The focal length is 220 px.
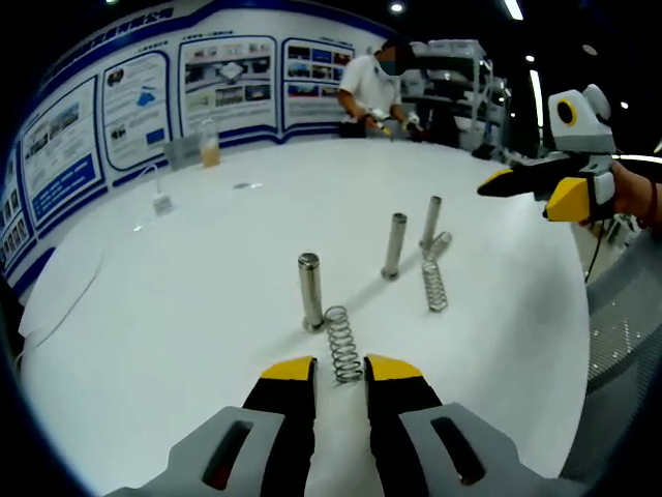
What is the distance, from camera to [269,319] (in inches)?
5.94

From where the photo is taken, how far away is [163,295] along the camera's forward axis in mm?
161

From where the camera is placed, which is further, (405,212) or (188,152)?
(188,152)

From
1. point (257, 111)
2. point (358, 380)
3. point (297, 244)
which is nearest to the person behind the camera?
point (358, 380)

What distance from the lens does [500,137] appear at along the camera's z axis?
2547 mm

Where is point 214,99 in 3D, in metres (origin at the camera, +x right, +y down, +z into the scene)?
(-1.085, -1.371, 1.375)

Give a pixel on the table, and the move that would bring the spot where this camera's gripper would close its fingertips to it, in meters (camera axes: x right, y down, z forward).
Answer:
(187, 300), offset (-0.135, -0.017, 0.043)

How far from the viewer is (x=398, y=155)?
0.722 metres

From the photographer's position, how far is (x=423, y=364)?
0.119 m

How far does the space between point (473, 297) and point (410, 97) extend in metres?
2.713

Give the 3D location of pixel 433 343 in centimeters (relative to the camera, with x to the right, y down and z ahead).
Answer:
(6.8, 6.2, 13.2)

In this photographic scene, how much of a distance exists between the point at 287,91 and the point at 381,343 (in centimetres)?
239.8

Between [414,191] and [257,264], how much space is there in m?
0.321

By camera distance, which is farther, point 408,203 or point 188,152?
point 188,152

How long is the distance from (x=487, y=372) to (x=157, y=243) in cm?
39.2

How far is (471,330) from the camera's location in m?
0.137

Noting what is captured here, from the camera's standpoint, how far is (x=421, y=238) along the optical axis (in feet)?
0.803

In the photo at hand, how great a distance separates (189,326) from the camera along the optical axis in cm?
13.8
